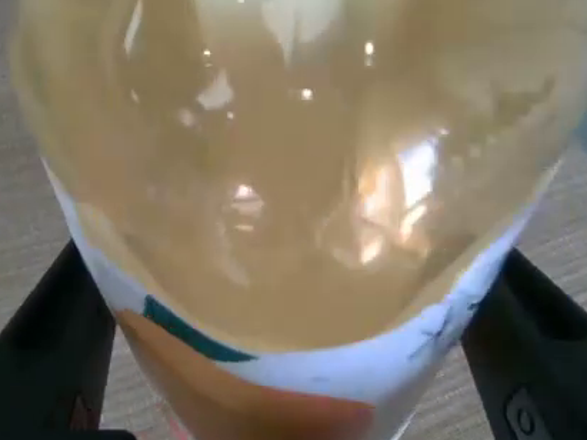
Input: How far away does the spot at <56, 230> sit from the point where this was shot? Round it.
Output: 18 cm
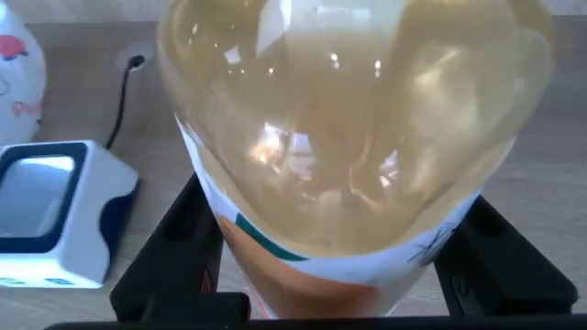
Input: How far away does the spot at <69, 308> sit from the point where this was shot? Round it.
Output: 24 cm
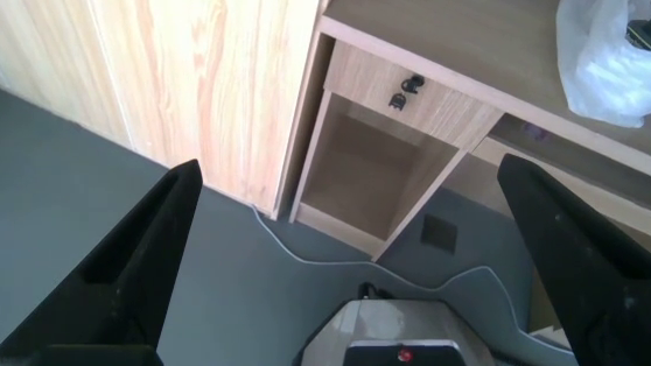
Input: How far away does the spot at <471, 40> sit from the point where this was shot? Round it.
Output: 61 cm
